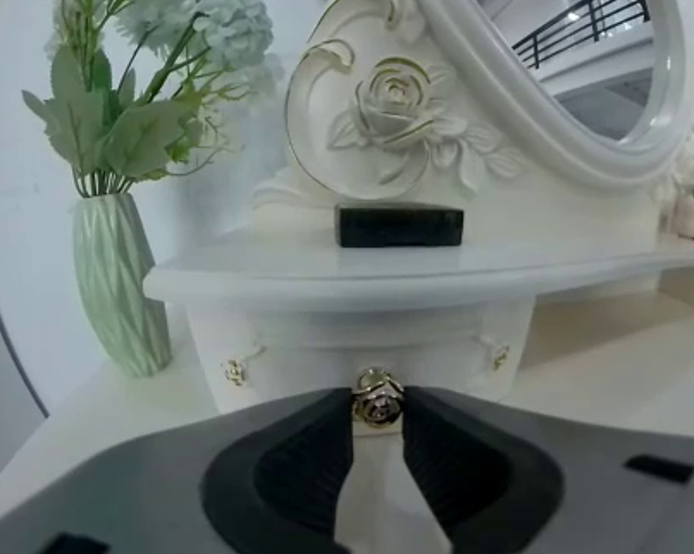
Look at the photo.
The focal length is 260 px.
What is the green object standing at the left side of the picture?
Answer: A vase with flowers
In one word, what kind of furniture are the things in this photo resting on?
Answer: Vanity
camera to the spot at pixel (377, 198) distance pls
(in centimetres) Digits only.
Answer: 20.1
Can you tell how far the spot at pixel (377, 405) is from the camera? (in centimetres) Digits only.
Answer: 10.4
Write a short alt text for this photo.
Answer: A gripper reaches toward the knob of a small drawer on an ornate white dressing table.
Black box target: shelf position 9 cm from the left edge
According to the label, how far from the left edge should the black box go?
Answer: 9 cm
Does the camera see the small drawer seen at (360, 343) at a greater distance than the spot at pixel (186, 338)? (Y/N)
Answer: N
